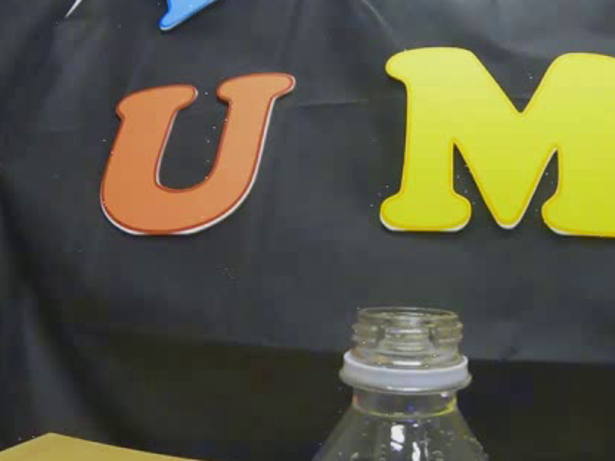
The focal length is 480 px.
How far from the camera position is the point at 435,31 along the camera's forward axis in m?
0.580

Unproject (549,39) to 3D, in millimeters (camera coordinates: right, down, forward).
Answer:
(302, -314, 534)

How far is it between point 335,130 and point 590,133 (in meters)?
0.308

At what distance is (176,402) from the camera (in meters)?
0.549

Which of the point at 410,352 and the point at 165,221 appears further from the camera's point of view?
the point at 165,221

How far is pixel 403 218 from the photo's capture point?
514 millimetres

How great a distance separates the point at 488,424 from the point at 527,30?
58.0cm

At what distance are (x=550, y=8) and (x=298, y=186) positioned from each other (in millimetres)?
465

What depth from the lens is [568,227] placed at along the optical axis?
0.459m

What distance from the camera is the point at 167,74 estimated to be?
27.39 inches

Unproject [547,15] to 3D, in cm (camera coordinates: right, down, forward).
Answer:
(31.1, -36.8, 54.6)

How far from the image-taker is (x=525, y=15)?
0.554 m

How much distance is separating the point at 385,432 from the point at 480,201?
1.472 feet

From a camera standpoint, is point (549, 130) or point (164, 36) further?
point (164, 36)

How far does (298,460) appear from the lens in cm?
49.8

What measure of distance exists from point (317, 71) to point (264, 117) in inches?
3.95

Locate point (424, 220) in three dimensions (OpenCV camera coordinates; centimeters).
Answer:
(12.6, -1.5, 50.7)

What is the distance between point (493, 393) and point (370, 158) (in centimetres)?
33.5

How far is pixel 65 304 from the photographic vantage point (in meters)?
0.630

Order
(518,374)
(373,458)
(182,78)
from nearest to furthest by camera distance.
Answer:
(373,458)
(518,374)
(182,78)

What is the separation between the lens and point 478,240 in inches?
19.12

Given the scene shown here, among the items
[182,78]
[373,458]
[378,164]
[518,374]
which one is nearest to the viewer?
[373,458]

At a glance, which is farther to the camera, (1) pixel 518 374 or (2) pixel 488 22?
(2) pixel 488 22
